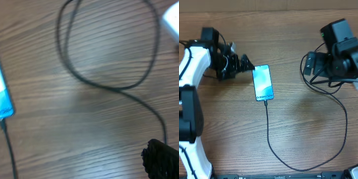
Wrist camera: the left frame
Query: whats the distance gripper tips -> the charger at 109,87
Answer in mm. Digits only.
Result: 246
